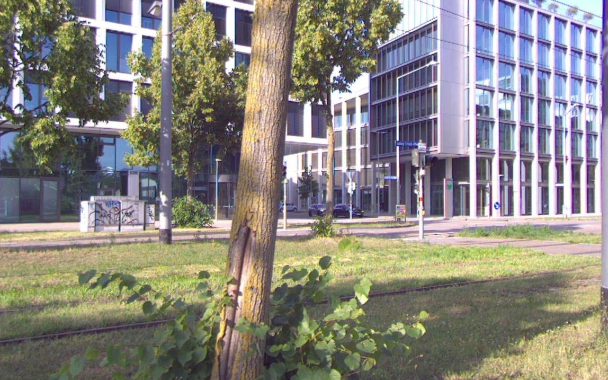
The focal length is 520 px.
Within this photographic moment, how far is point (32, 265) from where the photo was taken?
9855mm

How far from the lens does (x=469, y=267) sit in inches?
400

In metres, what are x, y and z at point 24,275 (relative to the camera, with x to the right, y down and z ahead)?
(-4.76, 1.40, 8.35)

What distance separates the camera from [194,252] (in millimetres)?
12359

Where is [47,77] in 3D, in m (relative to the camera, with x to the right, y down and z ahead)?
(-6.28, -2.65, 12.12)

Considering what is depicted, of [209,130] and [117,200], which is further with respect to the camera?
[209,130]

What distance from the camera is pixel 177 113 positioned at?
82.4 feet

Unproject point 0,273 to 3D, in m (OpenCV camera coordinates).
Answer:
(-5.30, 1.41, 8.56)

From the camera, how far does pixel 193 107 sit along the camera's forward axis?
24.2 meters

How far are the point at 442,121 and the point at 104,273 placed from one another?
5461cm

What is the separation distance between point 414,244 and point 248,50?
39.7 feet

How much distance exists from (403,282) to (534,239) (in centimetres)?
974

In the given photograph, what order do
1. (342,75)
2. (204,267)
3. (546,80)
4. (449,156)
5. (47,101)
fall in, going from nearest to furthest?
1. (204,267)
2. (47,101)
3. (342,75)
4. (449,156)
5. (546,80)

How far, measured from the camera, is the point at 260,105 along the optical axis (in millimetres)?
2767

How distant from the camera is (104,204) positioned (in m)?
23.1

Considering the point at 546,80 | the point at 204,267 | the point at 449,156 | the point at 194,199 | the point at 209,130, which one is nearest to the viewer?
the point at 204,267

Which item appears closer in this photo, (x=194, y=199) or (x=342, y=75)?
(x=342, y=75)

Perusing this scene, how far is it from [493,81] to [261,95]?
6565 centimetres

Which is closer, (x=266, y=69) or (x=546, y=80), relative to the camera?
(x=266, y=69)

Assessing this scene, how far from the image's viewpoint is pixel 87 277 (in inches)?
332

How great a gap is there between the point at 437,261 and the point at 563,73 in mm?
70899

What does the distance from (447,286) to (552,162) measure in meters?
76.8

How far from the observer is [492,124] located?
208 ft
